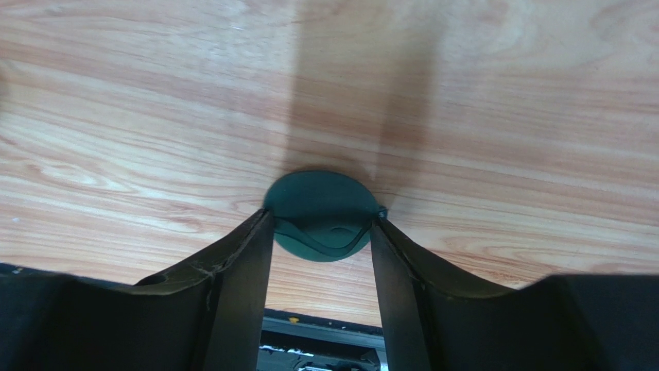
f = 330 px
Which is farther out, the point at 68,135 or the point at 401,257? -> point at 68,135
Which of the two, the dark green disc at pixel 317,201 or the point at 166,22, is further from the camera? -> dark green disc at pixel 317,201
Would you say the point at 49,226 lies more than 300 millimeters from where the camera is? -> nope
How far back from the lens is the point at 122,253, in mm? -> 179
I'm trying to figure out if the point at 140,82 or the point at 187,292 is closer to the camera. Which? -> point at 187,292
